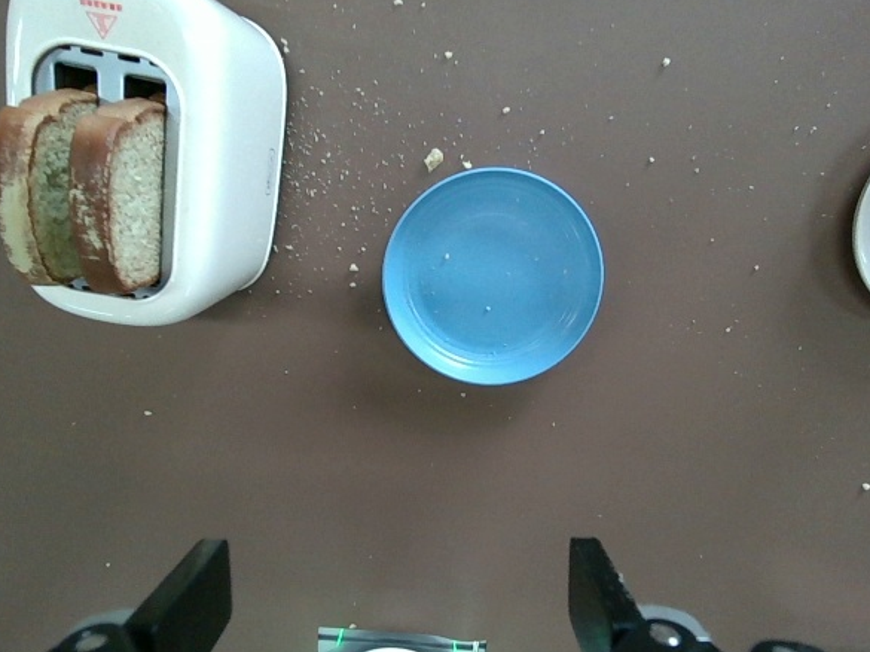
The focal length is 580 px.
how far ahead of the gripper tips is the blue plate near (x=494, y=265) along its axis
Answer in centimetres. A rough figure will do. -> 37 centimetres
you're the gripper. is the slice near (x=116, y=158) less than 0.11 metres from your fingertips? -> no
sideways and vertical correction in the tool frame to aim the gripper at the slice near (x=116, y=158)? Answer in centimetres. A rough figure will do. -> left: 16 centimetres, up: 14 centimetres
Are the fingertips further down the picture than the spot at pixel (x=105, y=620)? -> no
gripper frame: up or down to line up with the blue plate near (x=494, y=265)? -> up
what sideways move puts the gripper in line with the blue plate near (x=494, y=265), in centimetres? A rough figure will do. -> right: 6 centimetres
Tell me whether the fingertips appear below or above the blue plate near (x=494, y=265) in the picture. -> below
